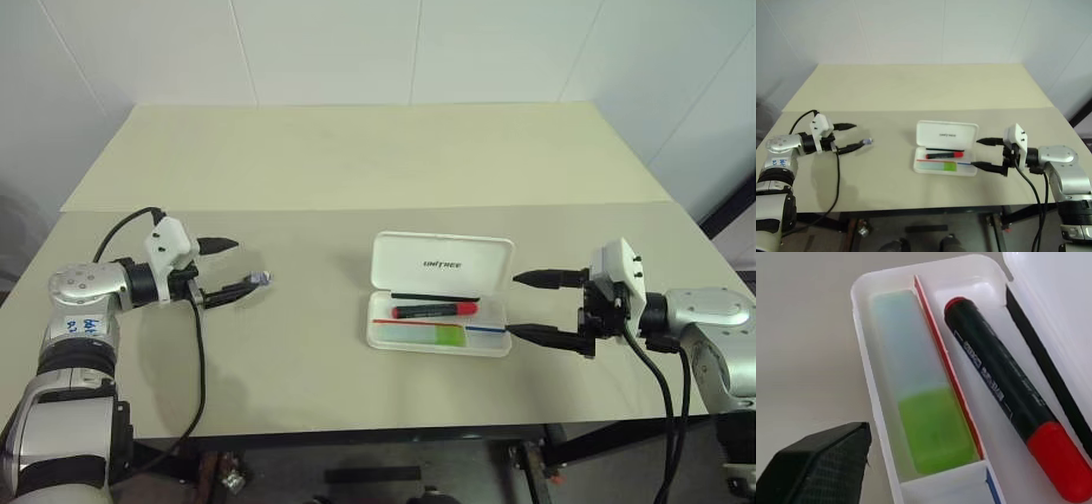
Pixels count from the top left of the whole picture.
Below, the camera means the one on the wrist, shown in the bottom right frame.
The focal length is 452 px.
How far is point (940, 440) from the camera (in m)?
0.191
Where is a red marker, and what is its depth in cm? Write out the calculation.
Position in the image: (1015, 396)
Opposite edges: (1004, 411), (1036, 389)
Size in pixels = sqrt((1036 - 1004)**2 + (411 - 389)**2) = 39 px
Physical size ~ 1.8 cm
Depth = focal length * physical size / size in pixels = 452 * 1.8 / 39 = 20.9 cm
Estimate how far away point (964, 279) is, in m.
0.270
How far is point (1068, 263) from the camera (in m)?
0.226
